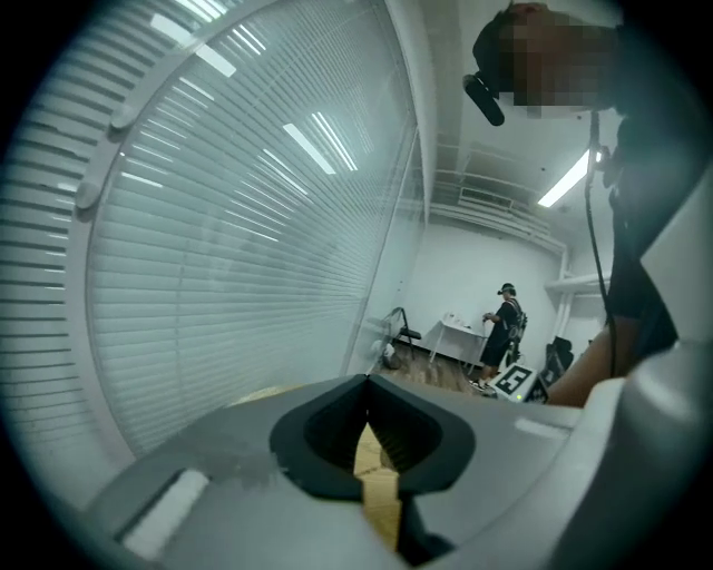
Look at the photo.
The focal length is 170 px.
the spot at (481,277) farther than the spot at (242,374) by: 2.45 metres
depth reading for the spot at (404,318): 3.01 metres
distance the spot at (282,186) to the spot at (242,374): 0.49 metres
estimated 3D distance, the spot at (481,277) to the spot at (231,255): 3.63 metres
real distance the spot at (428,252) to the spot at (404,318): 1.38 metres
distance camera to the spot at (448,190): 2.74 metres
